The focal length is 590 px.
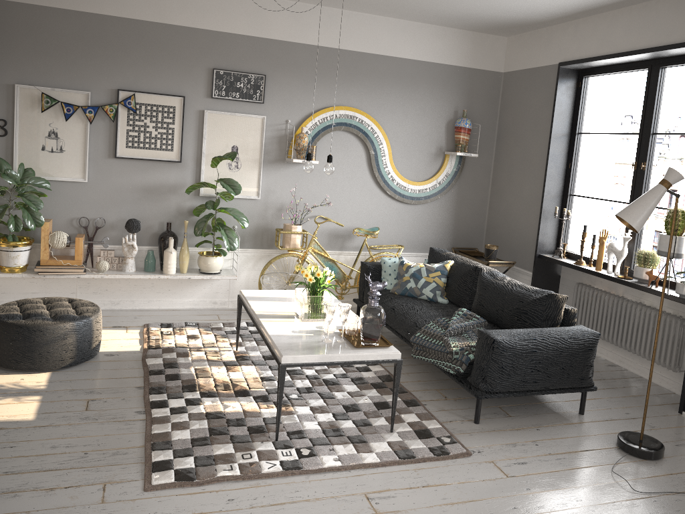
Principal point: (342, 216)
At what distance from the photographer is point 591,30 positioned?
5237 mm

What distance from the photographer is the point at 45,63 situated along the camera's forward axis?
504cm

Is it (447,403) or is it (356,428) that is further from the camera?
(447,403)

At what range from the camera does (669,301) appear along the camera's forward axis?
4.68 meters

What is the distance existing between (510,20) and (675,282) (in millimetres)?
2818

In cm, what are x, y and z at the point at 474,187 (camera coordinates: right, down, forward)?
(146, -33, 655)

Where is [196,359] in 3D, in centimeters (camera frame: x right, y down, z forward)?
(-108, 105, 436)

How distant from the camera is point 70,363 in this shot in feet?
13.2

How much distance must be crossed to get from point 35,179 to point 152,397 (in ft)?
7.54

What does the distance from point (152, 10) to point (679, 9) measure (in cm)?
429

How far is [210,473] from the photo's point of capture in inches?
113

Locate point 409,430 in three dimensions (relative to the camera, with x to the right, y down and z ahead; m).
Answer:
(0.40, 1.28, 3.54)

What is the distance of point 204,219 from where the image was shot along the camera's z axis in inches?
213

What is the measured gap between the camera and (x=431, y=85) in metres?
6.22

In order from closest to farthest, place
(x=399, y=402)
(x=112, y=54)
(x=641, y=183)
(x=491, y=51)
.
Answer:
(x=399, y=402)
(x=641, y=183)
(x=112, y=54)
(x=491, y=51)

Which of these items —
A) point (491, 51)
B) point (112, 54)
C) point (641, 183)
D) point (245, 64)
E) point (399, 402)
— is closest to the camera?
point (399, 402)

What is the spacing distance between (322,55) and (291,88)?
45 cm

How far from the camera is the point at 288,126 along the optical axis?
18.9 ft

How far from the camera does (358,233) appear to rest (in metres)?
6.18

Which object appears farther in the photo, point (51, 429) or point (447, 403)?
point (447, 403)

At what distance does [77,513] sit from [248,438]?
952mm

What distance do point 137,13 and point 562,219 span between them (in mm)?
4309

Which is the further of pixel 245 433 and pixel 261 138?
pixel 261 138
